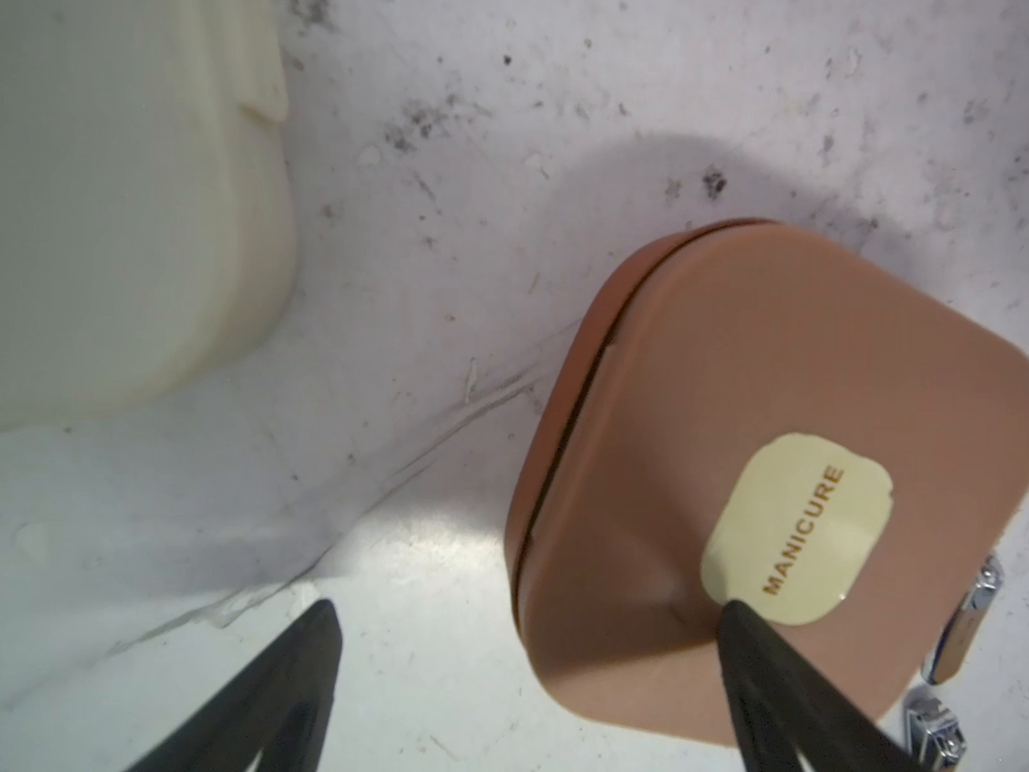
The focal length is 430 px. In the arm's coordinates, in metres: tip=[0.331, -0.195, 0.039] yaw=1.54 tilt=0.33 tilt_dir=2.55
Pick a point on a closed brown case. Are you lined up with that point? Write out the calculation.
Closed brown case: pixel (795, 401)
Where the gripper would land: (536, 626)
Gap right in the picture ≈ 0.052 m
Gap up in the picture ≈ 0.047 m
Picture right, in the arm's axes = (cos(yaw), sin(yaw)) = (cos(1.54), sin(1.54)) = (0.031, 1.000)
Picture up, in the arm's axes = (-sin(yaw), cos(yaw)) = (-1.000, 0.031)
Move = gap right × picture right + gap up × picture up = 0.052 × (0.031, 1.000) + 0.047 × (-1.000, 0.031) = (-0.045, 0.053) m
Goal = tip + move = (0.331, -0.195) + (-0.045, 0.053) = (0.286, -0.142) m
Distance to move = √((-0.045)² + 0.053²) = 0.070 m
Lined up (within 0.02 m)? 0.070 ≥ 0.02, so no
